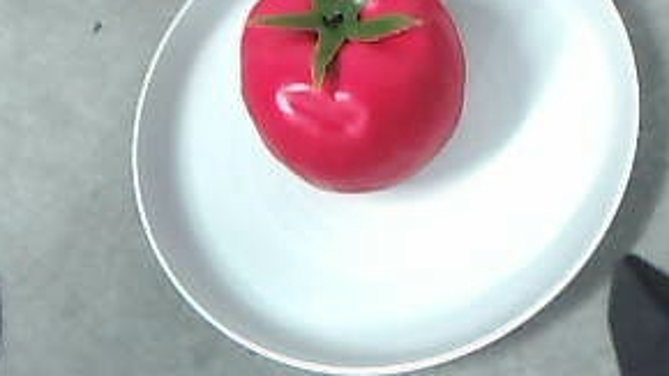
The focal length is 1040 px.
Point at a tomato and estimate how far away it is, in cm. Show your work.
Location: (351, 72)
Edge pixels: (263, 141), (445, 6)
Size in the image = √((445 − 263)² + (141 − 6)²) = 227 px
True size ≈ 7.5 cm
Depth = focal length × true size / size in the image = 1040 × 7.5 / 227 = 34.4 cm
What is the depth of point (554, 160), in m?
0.359
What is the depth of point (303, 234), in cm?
37.7
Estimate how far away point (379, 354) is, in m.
0.344
